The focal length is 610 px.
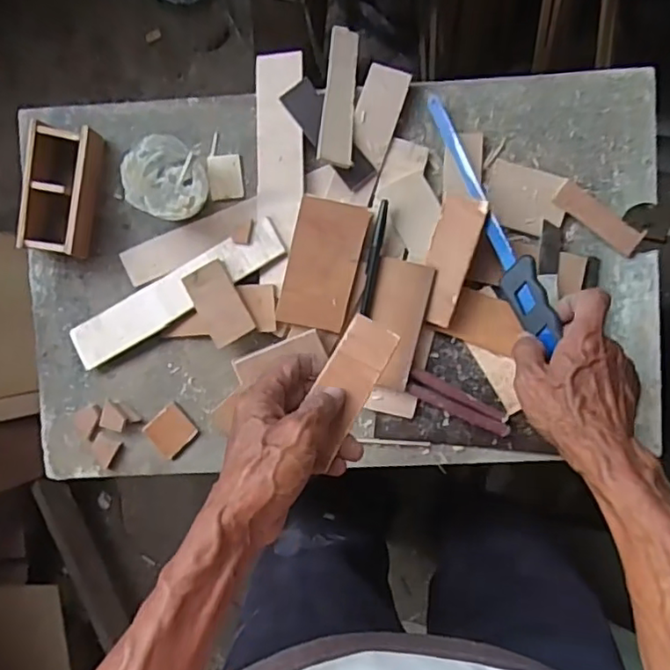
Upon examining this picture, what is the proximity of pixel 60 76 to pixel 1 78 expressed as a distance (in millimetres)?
101

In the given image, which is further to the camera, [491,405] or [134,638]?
[491,405]

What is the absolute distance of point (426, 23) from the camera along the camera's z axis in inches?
35.43

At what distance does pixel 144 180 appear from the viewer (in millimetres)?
553

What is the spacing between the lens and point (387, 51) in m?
1.079

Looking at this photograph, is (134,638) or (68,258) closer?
(134,638)

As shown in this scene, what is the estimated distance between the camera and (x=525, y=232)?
544mm

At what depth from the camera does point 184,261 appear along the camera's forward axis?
1.825 ft

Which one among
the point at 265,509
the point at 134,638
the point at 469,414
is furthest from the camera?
the point at 469,414

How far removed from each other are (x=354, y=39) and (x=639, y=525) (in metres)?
0.460

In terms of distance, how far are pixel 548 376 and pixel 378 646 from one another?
0.744 ft

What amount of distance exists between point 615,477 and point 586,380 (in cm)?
6.9

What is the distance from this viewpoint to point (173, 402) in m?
0.573

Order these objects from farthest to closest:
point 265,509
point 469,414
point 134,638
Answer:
point 469,414 > point 265,509 > point 134,638

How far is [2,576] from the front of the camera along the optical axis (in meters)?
1.177

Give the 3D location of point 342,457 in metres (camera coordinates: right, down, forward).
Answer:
(0.005, 0.086, 0.429)

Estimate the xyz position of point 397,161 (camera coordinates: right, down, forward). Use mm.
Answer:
(56, -155, 543)

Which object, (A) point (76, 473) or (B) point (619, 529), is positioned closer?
(B) point (619, 529)

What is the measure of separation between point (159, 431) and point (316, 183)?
0.273m

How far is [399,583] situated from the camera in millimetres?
1128

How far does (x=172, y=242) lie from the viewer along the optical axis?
1.838ft

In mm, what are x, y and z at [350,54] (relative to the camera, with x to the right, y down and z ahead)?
(14, -253, 550)

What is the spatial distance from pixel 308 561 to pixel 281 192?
1.125 ft
